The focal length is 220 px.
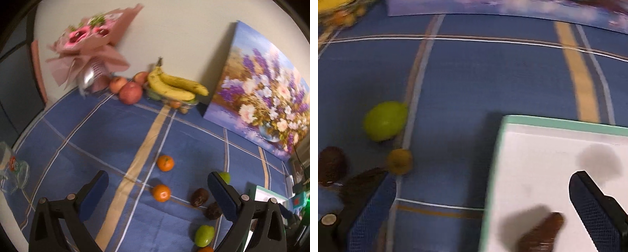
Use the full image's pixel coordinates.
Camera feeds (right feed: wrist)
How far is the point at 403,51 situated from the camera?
11.40 inches

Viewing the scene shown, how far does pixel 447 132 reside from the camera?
23.0 centimetres

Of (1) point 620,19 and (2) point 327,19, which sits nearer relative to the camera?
(1) point 620,19

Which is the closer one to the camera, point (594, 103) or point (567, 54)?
point (594, 103)

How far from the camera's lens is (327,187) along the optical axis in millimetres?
200

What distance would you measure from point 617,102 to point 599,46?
4.35 inches

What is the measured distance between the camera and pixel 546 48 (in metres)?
0.287

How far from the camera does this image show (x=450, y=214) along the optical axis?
19.2cm

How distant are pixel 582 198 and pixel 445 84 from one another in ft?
0.670

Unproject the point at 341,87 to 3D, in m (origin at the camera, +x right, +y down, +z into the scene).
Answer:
(-0.181, -0.050, 0.263)

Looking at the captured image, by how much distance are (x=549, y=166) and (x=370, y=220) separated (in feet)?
0.572

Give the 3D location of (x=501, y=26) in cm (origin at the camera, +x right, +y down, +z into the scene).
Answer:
(4.4, -15.2, 31.3)

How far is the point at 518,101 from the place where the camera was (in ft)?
0.799

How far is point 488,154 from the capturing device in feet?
0.715

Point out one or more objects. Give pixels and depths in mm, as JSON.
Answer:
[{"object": "white tray", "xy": [554, 152], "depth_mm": 215}, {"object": "large green fruit", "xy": [384, 121], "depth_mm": 208}, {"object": "small olive fruit", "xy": [399, 161], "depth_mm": 199}]

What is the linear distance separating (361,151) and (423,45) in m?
0.167

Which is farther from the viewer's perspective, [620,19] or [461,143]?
[620,19]

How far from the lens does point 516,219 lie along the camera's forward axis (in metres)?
0.185
